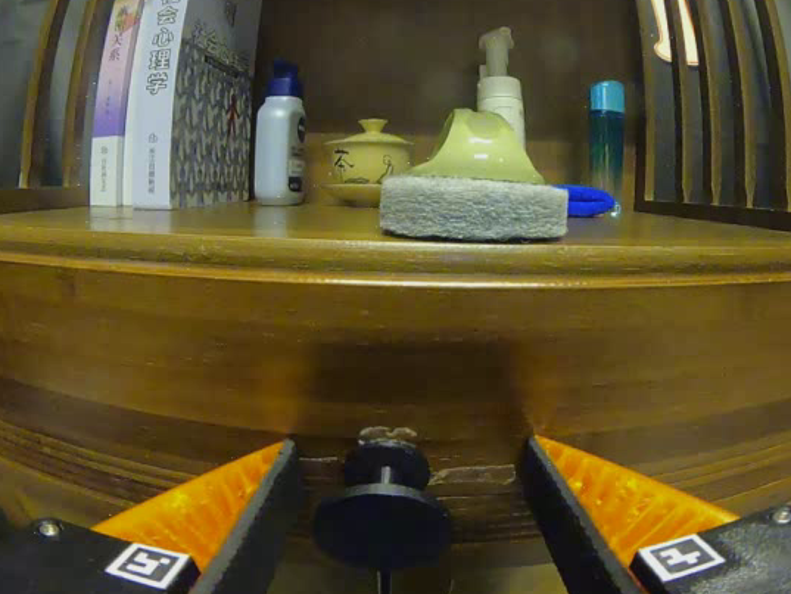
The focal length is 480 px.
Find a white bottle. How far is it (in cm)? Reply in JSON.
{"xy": [283, 112], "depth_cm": 37.5}
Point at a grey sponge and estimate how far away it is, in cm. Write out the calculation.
Location: (441, 208)
Edge pixels: (380, 204), (565, 216)
Apparent size = √((565 - 380)² + (216 - 204)²) = 185 px
True size ≈ 7.2 cm
Depth = focal length · true size / apparent size = 480 · 7.2 / 185 = 18.7 cm
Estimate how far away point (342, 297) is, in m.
0.145
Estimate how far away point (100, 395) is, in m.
0.151
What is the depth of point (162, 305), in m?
0.147
